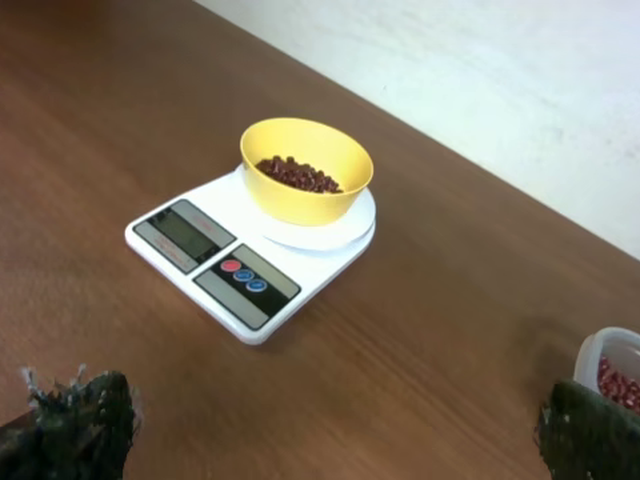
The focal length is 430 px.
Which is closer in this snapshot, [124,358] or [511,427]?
[124,358]

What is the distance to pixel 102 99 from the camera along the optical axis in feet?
1.732

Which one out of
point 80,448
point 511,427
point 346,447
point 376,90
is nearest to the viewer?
point 80,448

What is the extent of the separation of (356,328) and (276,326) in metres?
0.074

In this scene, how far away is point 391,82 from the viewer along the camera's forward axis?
2.245ft

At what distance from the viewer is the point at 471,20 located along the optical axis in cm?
57.7

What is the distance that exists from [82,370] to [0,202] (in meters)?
0.184

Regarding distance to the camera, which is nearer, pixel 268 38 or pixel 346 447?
pixel 346 447

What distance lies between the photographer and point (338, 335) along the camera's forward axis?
1.176 ft

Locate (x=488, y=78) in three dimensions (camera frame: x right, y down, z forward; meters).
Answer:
(0.238, -0.228, 0.594)

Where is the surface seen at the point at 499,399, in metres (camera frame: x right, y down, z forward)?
(0.149, 0.132, 0.349)

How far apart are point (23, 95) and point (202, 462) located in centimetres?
45.1

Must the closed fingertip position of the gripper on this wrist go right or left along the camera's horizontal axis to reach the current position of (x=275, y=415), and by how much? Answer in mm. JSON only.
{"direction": "left", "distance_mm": 35}

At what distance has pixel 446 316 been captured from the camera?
404mm

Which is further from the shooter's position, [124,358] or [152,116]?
[152,116]

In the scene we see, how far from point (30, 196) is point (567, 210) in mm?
645

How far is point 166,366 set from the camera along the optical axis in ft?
0.999

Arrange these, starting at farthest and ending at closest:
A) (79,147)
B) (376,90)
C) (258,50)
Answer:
(258,50), (376,90), (79,147)

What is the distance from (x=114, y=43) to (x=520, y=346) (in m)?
0.669

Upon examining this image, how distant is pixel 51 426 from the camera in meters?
0.072

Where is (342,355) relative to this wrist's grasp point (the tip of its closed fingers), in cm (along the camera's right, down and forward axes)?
(1.3, 5.7, 25.0)

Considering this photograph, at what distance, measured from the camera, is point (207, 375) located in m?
0.306

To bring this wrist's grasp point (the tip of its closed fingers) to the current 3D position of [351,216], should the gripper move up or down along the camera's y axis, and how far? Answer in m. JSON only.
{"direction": "up", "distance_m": 0.057}

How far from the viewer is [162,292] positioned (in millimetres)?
347

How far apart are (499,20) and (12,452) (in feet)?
2.139

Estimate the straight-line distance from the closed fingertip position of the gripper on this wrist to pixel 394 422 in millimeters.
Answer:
244

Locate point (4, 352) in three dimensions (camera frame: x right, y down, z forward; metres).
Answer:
(-0.201, 0.072, 0.286)
